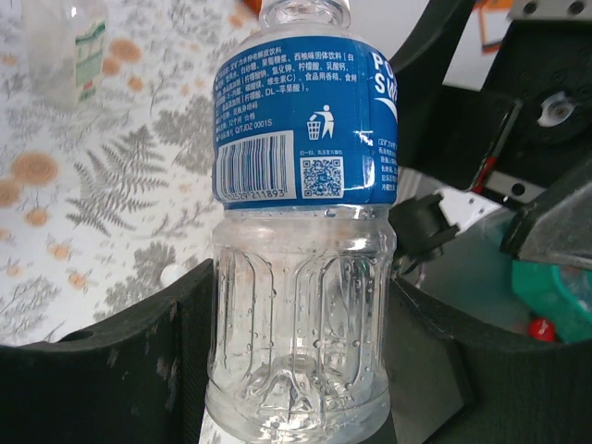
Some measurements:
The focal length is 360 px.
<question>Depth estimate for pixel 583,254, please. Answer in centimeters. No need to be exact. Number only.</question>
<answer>11</answer>
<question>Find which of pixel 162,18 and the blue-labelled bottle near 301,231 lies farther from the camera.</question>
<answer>pixel 162,18</answer>
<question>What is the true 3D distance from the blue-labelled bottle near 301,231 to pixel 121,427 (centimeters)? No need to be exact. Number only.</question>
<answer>6</answer>
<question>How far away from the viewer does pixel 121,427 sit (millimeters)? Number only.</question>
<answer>71</answer>
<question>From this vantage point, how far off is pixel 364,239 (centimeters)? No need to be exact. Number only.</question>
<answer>10</answer>
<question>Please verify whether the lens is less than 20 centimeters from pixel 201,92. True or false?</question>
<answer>false</answer>
